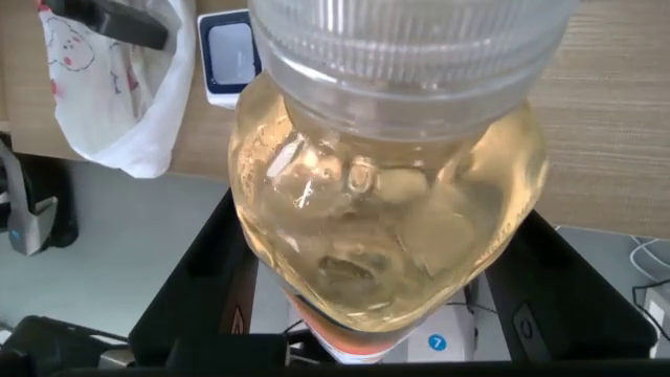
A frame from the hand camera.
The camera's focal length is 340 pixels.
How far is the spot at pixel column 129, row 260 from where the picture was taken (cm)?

170.2 cm.

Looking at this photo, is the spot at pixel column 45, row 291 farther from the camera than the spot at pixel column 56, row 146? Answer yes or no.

Yes.

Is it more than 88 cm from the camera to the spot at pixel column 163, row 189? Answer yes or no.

Yes.

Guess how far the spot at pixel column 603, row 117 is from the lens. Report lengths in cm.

33.1 cm.

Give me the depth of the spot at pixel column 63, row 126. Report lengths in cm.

45.2 cm.

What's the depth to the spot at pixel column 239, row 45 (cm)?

40.5 cm.

